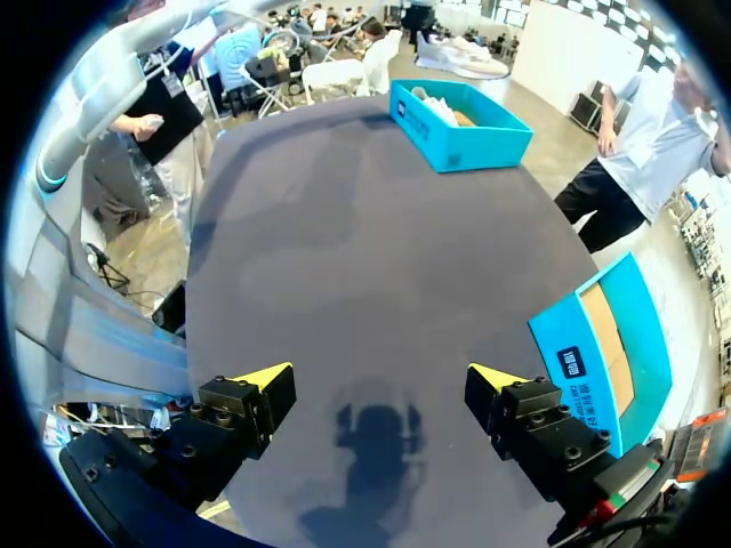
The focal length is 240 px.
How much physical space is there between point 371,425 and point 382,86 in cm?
245.9

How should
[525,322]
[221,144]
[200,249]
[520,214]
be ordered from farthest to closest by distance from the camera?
[221,144]
[520,214]
[200,249]
[525,322]

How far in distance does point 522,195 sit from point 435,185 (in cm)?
25.5

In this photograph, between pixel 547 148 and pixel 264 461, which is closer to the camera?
pixel 264 461

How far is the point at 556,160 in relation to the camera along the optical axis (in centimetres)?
198.1

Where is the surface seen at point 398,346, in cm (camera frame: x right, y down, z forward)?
(2.6, 10.5, 37.3)

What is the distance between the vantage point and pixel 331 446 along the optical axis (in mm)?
297

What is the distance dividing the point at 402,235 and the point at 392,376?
0.263 metres

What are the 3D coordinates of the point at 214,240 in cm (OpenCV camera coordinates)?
(-38.6, -9.4, 45.1)

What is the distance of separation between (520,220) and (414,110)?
1.333 ft

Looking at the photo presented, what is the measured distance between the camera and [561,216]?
1.726 ft

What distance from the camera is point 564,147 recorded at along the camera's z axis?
217.9 cm

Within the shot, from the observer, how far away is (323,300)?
0.402 m

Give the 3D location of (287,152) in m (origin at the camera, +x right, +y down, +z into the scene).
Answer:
(-0.275, -0.374, 0.589)

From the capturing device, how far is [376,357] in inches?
14.31

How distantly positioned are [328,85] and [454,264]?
2216 millimetres

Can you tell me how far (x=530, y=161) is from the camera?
188.1 cm

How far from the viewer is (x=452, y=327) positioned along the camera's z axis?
15.30 inches

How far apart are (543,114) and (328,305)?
15.177 feet

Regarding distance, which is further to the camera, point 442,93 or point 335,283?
point 442,93

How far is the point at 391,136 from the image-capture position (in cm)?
62.8

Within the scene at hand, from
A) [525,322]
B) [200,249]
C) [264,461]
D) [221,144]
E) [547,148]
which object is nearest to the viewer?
[264,461]

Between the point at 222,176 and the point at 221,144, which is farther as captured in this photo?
the point at 221,144
